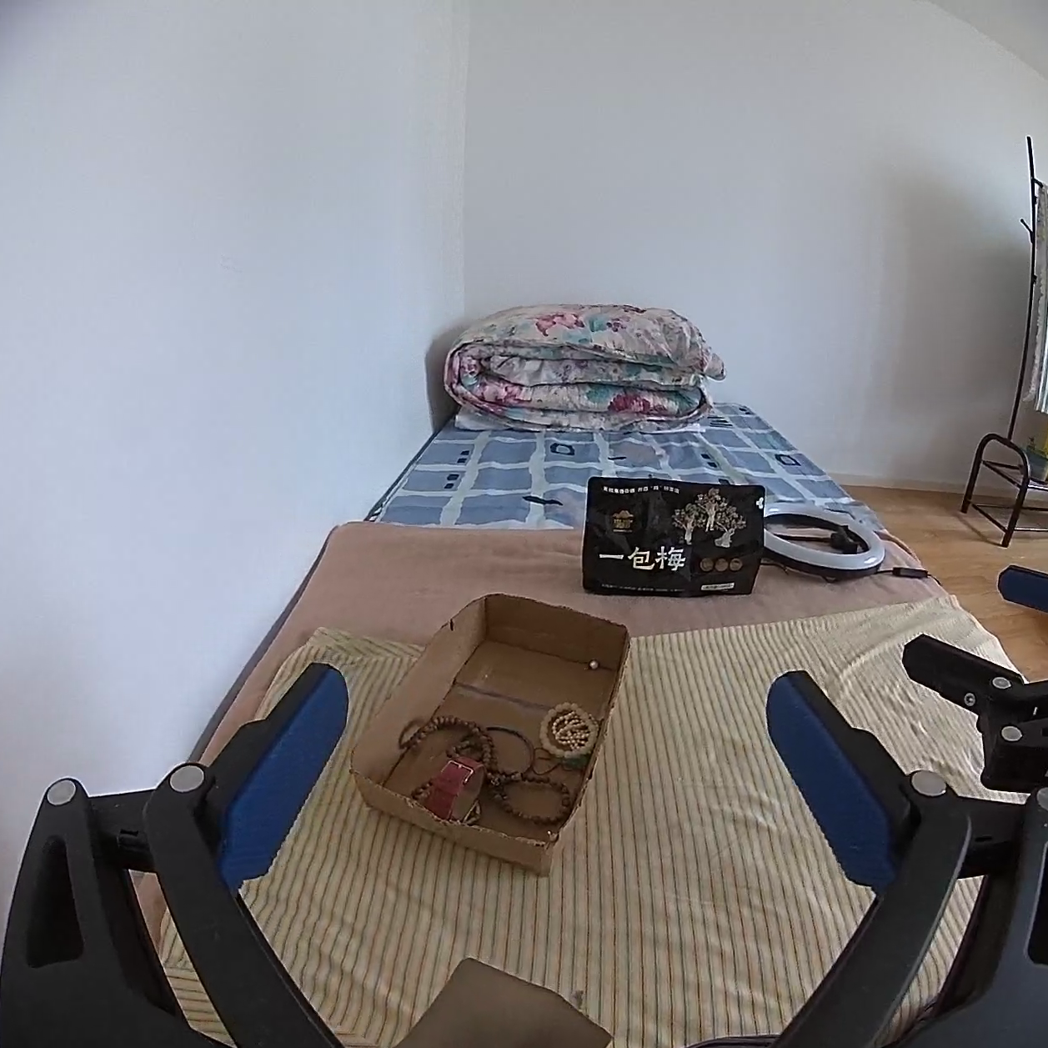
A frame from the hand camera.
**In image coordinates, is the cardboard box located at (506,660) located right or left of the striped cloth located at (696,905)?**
left

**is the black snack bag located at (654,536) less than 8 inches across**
yes

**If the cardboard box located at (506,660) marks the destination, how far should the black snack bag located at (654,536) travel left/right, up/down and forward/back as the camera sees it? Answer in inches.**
7.0 inches left, then 5.1 inches down, then 4.4 inches back

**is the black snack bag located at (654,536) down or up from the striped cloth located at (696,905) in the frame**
up

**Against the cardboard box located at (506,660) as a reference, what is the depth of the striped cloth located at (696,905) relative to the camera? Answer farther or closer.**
closer

